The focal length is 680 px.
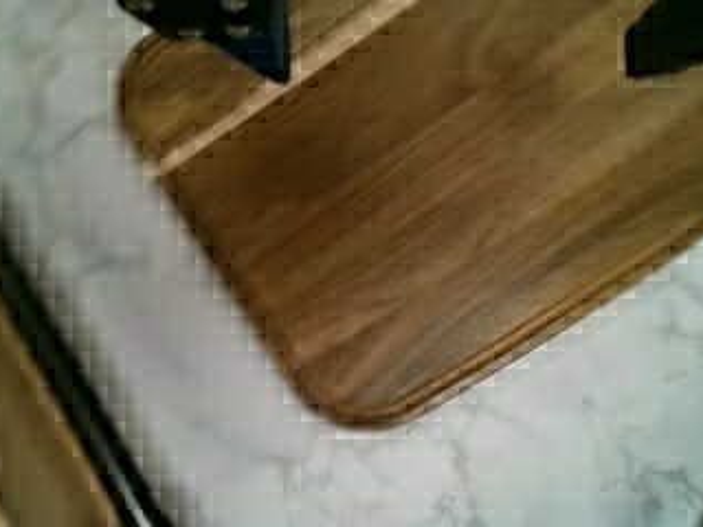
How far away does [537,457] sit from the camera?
0.43 metres

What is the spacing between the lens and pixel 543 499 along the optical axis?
42.6cm

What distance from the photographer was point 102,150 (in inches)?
18.32

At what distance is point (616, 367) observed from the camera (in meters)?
0.43

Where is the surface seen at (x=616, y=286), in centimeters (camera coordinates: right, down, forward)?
(16.2, 1.4, 42.5)

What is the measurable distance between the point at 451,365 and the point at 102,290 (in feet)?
0.78

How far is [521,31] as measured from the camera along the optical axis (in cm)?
44.2

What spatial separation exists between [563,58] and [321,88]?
0.15 meters

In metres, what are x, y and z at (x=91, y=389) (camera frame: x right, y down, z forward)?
(-0.142, 0.069, 0.366)

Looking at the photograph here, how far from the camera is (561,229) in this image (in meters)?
0.43

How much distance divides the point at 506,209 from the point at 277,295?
6.08 inches

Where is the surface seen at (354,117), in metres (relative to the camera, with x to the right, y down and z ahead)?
(0.002, -0.096, 0.444)

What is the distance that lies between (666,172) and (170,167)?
31.8cm

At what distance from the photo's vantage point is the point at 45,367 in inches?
14.38

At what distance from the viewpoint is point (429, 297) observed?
42.8 centimetres

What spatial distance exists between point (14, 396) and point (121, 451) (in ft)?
0.28

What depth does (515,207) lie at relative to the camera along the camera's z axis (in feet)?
1.41

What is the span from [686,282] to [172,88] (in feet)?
1.17
